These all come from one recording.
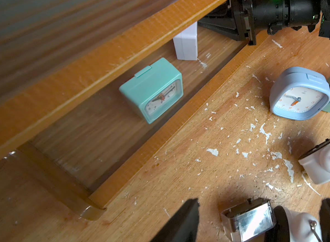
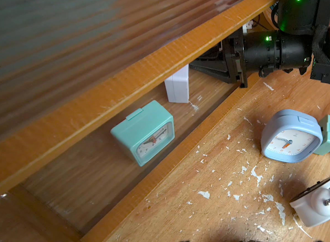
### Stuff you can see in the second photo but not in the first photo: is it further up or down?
Up

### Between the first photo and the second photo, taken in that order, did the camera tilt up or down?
Up

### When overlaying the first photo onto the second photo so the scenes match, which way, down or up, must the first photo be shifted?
Down

